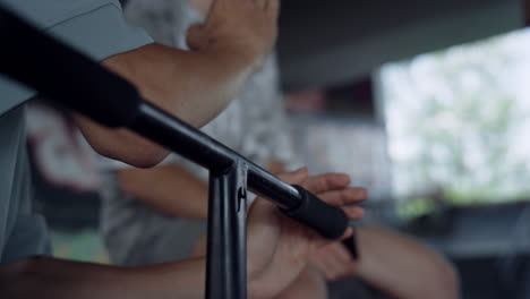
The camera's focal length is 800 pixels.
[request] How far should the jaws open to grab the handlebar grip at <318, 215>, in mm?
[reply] 38 millimeters
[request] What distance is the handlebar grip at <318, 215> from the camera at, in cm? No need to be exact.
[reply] 110 centimeters
